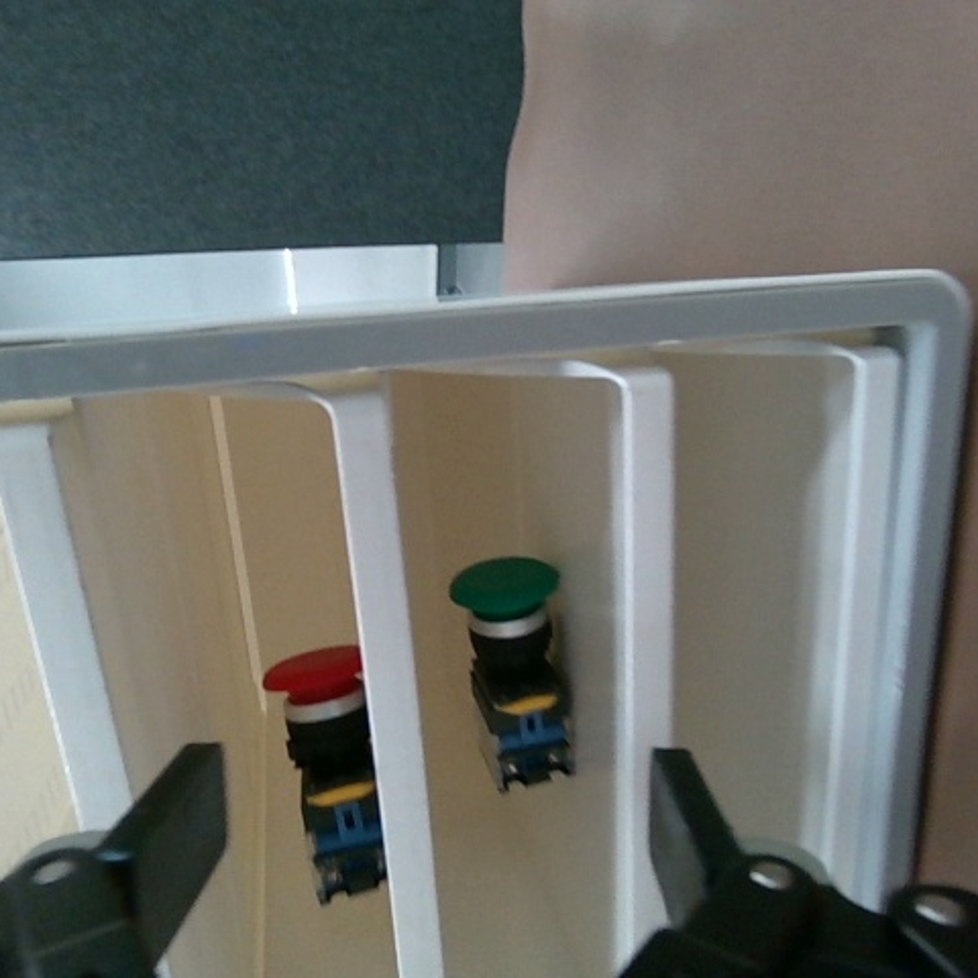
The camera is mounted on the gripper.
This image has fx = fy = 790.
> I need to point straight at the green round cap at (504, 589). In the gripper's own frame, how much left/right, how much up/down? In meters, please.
The sideways and vertical offset from the gripper's axis to the green round cap at (504, 589) is 0.017 meters right and 0.020 meters up.
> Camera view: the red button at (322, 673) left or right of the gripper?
The red button at (322, 673) is positioned to the gripper's left.
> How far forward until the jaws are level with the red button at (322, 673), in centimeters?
For the fingertips to be even with the red button at (322, 673), the arm must advance 9.5 centimeters.
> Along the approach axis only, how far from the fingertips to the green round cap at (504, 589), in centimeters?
Ignoring sideways offset, the green round cap at (504, 589) is ahead of the fingertips along the approach axis by 11.3 centimeters.
